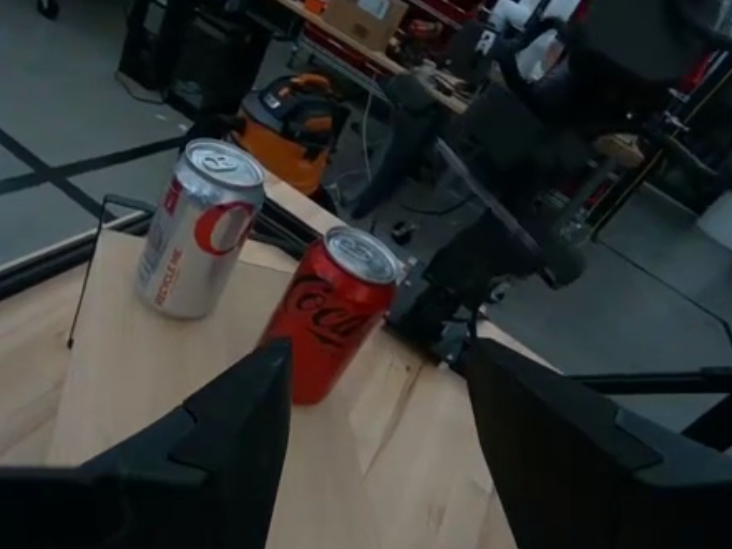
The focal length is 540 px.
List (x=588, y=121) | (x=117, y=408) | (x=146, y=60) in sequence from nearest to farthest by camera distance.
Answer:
(x=117, y=408)
(x=588, y=121)
(x=146, y=60)

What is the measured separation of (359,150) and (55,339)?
3112mm

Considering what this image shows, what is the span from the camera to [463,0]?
3809 mm

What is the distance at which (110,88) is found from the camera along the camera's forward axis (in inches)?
105.59

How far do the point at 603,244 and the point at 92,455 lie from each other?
4.907 metres

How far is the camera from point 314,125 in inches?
91.11

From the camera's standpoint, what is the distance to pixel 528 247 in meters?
0.347

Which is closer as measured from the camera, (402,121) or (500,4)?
(402,121)

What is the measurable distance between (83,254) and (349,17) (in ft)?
7.850

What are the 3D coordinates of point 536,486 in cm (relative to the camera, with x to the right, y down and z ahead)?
(2.5, 3.1, 8.0)

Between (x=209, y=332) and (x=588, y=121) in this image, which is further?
(x=209, y=332)

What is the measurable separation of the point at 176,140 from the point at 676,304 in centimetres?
386.1

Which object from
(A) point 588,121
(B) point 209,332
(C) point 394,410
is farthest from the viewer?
(C) point 394,410

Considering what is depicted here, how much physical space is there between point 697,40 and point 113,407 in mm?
380

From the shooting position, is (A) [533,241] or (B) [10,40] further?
(B) [10,40]

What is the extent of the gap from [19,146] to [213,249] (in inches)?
83.27

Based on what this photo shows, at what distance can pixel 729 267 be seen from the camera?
17.667 feet

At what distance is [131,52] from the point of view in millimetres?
2818

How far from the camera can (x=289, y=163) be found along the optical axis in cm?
232.3

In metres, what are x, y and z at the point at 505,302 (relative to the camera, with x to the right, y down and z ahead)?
(0.751, 0.153, 2.964)

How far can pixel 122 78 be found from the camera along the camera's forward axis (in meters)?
2.818

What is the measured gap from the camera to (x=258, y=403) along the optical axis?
74 mm

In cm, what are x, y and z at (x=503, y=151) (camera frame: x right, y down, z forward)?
(8.7, -7.8, 34.5)
